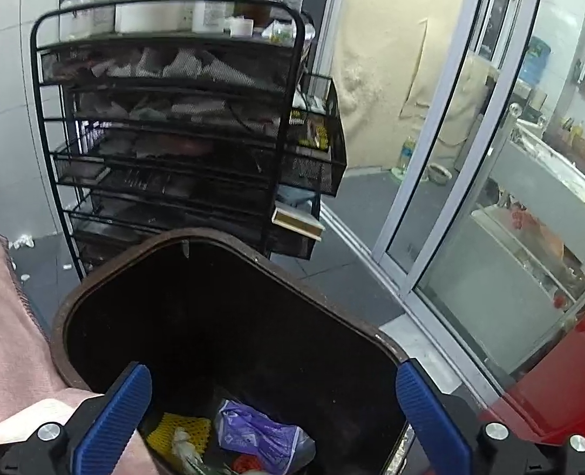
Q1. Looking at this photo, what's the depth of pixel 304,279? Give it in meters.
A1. 1.212 meters.

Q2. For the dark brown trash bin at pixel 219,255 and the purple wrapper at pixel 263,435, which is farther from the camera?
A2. The purple wrapper is more distant.

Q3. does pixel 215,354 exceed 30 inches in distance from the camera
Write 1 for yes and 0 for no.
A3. 0

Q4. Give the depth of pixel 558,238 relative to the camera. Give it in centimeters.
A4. Maybe 71.5 centimeters.

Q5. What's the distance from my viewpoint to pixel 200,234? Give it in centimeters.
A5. Pixel 200,234 sits about 33.4 centimeters away.

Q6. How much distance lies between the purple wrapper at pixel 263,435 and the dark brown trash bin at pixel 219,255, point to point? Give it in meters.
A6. ~0.259 meters

